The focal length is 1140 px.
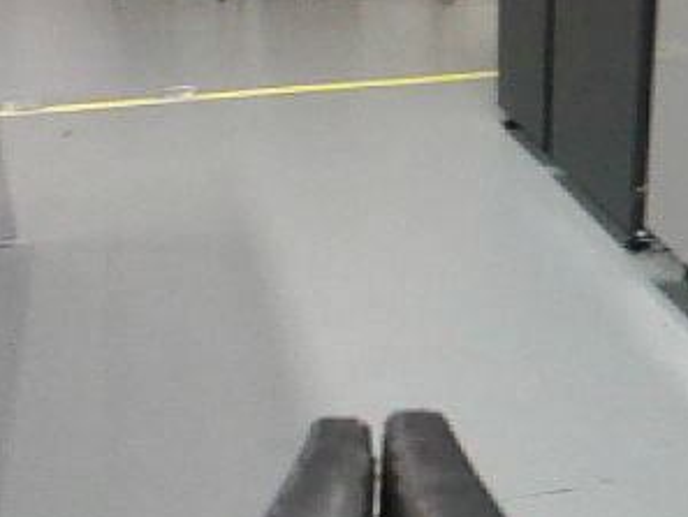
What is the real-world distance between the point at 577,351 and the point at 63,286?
3.364 ft

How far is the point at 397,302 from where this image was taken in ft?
7.222

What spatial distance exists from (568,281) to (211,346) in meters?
0.714

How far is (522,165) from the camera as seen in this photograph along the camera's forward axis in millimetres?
2846

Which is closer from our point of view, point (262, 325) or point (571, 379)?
point (571, 379)

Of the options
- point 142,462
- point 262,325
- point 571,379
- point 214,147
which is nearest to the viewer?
point 142,462

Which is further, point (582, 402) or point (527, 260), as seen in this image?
point (527, 260)

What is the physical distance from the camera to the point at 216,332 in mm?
2117

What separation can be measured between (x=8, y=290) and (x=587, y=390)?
1.156 meters

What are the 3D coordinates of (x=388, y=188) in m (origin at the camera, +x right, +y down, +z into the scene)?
(0.104, -0.166, 2.725)

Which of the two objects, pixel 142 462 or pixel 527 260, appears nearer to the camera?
pixel 142 462

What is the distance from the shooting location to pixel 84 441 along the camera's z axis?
1809mm

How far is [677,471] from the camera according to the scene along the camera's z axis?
1685mm

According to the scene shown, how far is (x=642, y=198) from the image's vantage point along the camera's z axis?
2314mm

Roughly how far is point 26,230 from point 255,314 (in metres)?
0.700

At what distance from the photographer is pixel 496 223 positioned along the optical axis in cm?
252.9

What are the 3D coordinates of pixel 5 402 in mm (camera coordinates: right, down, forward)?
(-557, 235, 1922)

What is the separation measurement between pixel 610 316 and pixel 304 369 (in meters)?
0.587

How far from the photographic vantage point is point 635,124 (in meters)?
2.246

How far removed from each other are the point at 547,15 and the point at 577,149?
1.121 feet

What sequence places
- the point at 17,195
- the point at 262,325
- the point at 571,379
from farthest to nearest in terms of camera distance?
the point at 17,195
the point at 262,325
the point at 571,379

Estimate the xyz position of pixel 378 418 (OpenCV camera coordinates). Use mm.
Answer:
(55, 255, 1836)

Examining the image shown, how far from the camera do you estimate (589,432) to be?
1.782 meters
